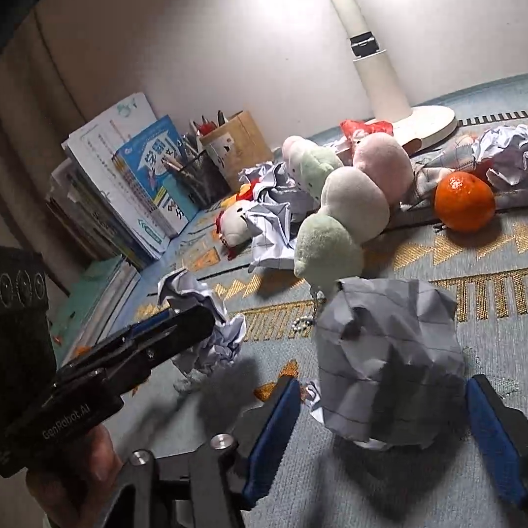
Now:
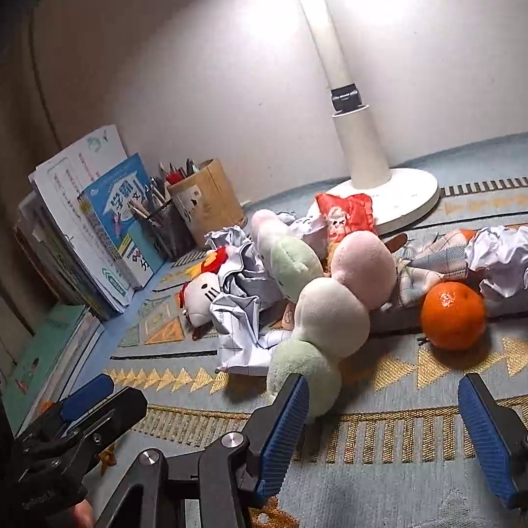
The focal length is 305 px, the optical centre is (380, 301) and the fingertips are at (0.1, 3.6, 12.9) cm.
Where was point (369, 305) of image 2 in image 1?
[388, 195]
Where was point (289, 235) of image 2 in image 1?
[317, 147]
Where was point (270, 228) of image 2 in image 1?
[299, 145]
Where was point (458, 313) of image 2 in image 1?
[466, 192]
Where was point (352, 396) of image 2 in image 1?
[374, 275]
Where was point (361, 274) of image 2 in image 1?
[380, 165]
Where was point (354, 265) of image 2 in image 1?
[374, 157]
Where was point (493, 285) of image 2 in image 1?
[498, 173]
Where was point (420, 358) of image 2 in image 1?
[437, 242]
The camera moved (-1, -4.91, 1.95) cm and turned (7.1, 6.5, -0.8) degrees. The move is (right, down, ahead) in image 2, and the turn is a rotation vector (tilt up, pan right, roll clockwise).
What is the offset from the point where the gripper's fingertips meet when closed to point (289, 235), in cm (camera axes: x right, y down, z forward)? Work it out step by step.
Same point in image 1: (317, 147)
Lens distortion: too large to triangulate
Estimated depth ≈ 19.8 cm
Right of the camera ≈ -6.2 cm
Down from the camera ≈ -4.5 cm
From the fingertips = (right, down, depth) - fingertips = (-6.2, -4.5, 19.8) - (0.1, 3.6, 12.9) = (-6.3, -8.1, 6.9) cm
Between the fingers? no
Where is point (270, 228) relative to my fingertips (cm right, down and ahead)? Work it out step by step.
Same point in image 1: (299, 145)
Lens distortion: too large to triangulate
Estimated depth ≈ 21.4 cm
Right of the camera ≈ -8.3 cm
Down from the camera ≈ -5.5 cm
From the fingertips = (right, down, depth) - fingertips = (-8.3, -5.5, 21.4) - (0.1, 3.6, 12.9) = (-8.4, -9.1, 8.5) cm
Between the fingers? no
